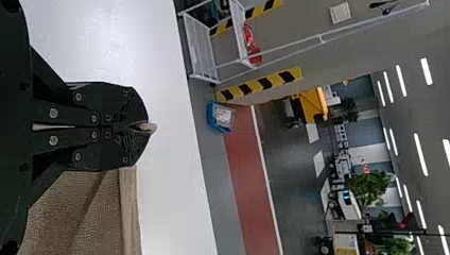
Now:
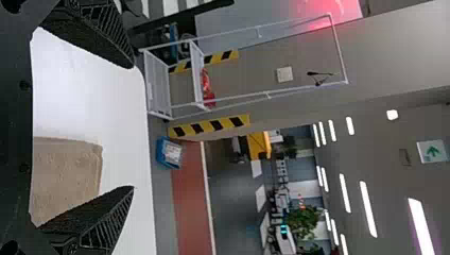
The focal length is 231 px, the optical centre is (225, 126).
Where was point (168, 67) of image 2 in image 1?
[209, 29]
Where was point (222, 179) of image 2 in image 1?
[276, 145]
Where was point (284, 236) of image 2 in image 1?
[348, 201]
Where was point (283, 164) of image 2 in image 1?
[343, 128]
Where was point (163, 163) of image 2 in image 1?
[215, 126]
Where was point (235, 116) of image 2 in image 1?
[284, 70]
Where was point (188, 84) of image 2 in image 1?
[231, 44]
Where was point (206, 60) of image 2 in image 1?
[248, 14]
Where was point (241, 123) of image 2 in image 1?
[292, 78]
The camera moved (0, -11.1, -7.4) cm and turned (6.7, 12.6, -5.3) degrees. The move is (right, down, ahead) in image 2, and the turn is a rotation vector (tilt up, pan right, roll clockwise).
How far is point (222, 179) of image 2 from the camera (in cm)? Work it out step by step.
Match in image 1: (276, 145)
Lens distortion: small
With the camera's turn undone = (276, 145) rotated by (-6.7, -12.6, 5.3) degrees = (222, 174)
Parallax in y = 174 - 179 = -5 px, too small to triangulate
Depth ~ 377.2 cm
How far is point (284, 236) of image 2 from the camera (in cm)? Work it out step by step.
Match in image 1: (348, 201)
Lens distortion: small
With the camera's turn undone = (348, 201) rotated by (-6.7, -12.6, 5.3) degrees = (285, 233)
Parallax in y = 233 - 236 = -3 px, too small to triangulate
Depth ~ 670.8 cm
